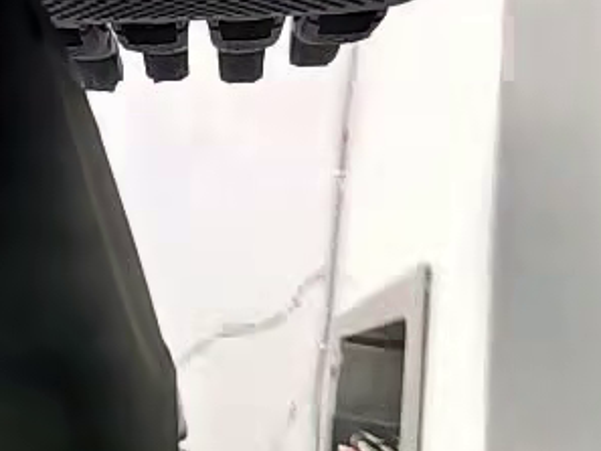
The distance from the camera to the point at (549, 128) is 21.8 cm.
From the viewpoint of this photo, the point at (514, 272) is 20.6 cm away.
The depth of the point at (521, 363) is 19.9 cm.
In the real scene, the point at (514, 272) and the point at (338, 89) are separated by 61.7 cm, point to point.
